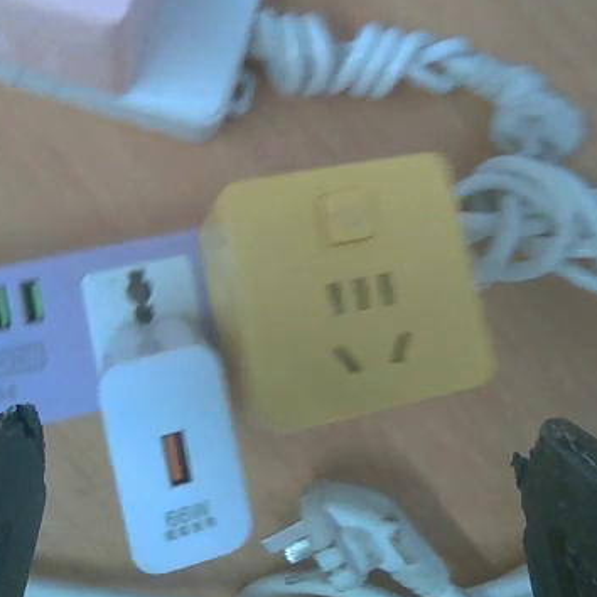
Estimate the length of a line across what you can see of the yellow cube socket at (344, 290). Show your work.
True size: about 5.7 cm
Opposite edges: (316, 171), (372, 410)
Size in the image = sqrt((372 - 316)^2 + (410 - 171)^2) = 245 px
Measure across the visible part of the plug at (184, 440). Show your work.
True size: about 2.8 cm
Opposite edges: (110, 455), (233, 431)
Size in the image = sqrt((233 - 110)^2 + (455 - 431)^2) = 125 px
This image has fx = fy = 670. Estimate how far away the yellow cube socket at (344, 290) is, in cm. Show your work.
Depth = focal length * true size / size in the image = 670 * 5.7 / 245 = 15.6 cm
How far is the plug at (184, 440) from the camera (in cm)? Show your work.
Depth = focal length * true size / size in the image = 670 * 2.8 / 125 = 15.0 cm
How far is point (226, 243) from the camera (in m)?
0.15
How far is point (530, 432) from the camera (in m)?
0.26
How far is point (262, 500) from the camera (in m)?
0.23
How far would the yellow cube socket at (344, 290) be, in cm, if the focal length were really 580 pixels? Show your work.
Depth = focal length * true size / size in the image = 580 * 5.7 / 245 = 13.5 cm
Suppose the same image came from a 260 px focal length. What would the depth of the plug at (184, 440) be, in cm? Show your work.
Depth = focal length * true size / size in the image = 260 * 2.8 / 125 = 5.8 cm
